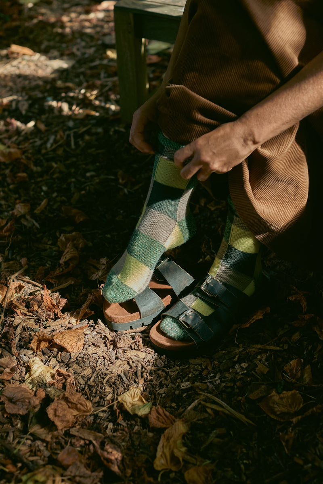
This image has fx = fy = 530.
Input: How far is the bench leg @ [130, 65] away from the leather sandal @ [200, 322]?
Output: Around 79.5 centimeters
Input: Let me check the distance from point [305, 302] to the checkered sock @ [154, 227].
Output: Around 34.3 centimeters
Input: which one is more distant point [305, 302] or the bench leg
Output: The bench leg
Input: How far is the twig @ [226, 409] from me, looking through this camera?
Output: Around 98.4 centimeters
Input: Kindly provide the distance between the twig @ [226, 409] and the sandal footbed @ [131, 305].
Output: Around 28.4 centimeters
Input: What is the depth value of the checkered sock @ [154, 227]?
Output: Around 105.5 centimeters
